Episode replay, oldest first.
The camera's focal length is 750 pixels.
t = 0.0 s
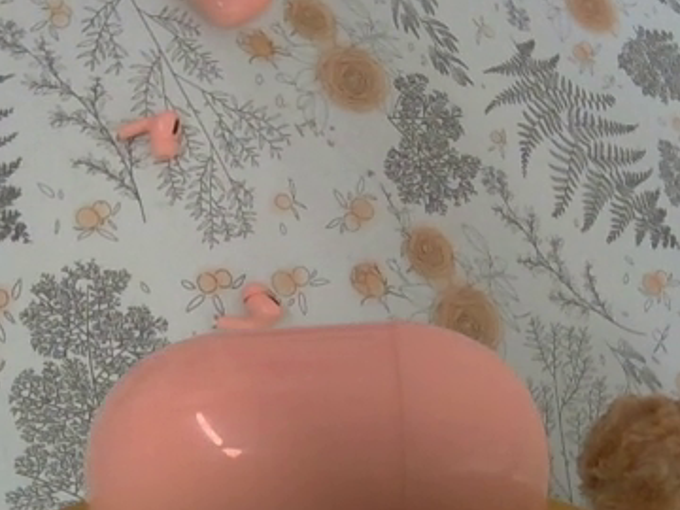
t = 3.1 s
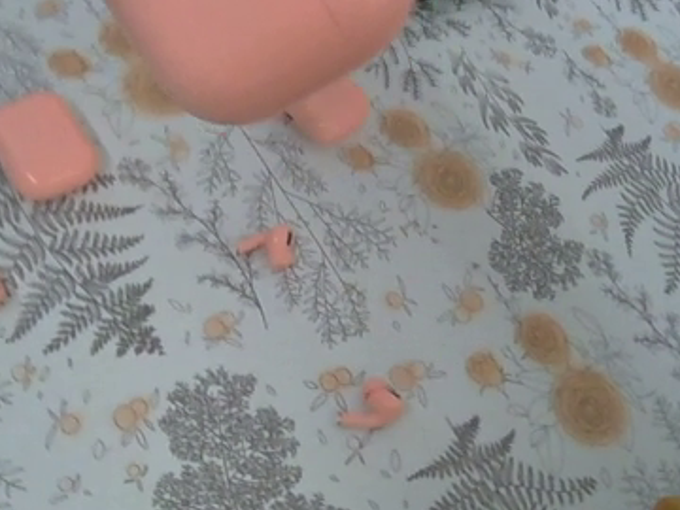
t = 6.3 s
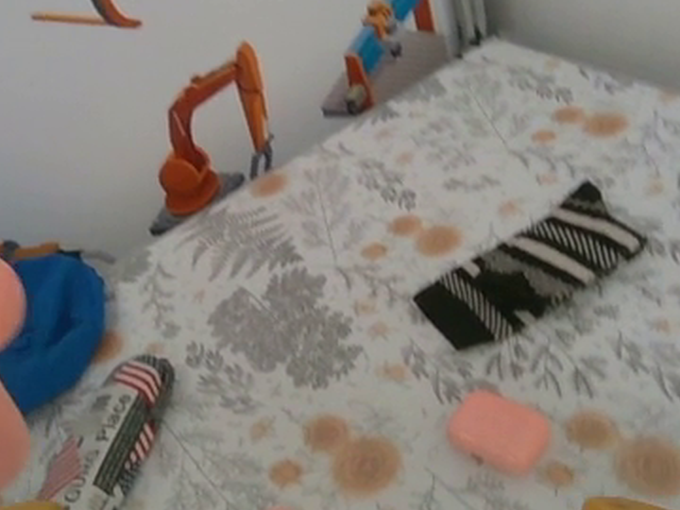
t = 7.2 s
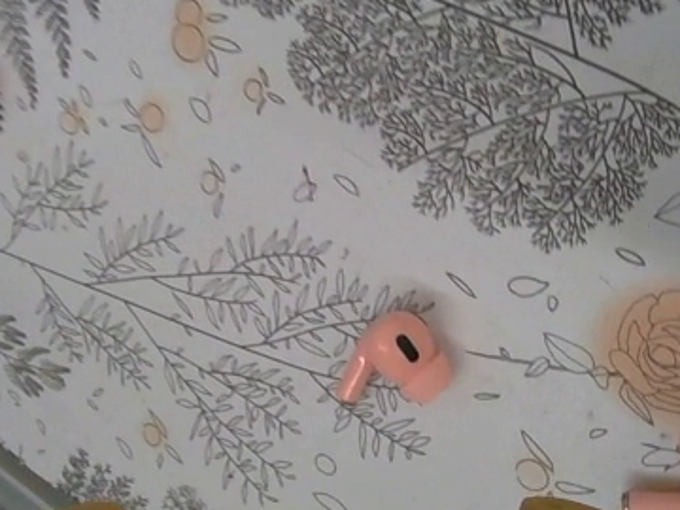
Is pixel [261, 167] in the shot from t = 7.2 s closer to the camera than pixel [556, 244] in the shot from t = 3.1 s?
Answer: Yes
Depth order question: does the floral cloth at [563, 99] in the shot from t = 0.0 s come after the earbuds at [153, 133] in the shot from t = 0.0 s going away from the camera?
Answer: Yes
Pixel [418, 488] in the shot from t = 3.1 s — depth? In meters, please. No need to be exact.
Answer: ~0.34 metres
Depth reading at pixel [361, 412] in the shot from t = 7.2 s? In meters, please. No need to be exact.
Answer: ~0.19 metres
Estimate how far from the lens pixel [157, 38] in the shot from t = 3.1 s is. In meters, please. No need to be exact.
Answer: ~0.11 metres
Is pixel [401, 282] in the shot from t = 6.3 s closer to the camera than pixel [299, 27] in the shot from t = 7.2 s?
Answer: No
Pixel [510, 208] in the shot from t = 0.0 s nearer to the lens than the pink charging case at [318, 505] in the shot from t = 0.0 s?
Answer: No
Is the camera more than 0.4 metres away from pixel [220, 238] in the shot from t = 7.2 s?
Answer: No
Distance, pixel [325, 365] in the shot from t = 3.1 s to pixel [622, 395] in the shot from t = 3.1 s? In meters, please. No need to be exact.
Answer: ~0.16 metres
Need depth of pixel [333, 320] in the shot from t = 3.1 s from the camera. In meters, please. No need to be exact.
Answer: ~0.38 metres
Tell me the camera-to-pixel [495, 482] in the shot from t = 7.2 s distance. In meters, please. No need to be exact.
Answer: ~0.17 metres
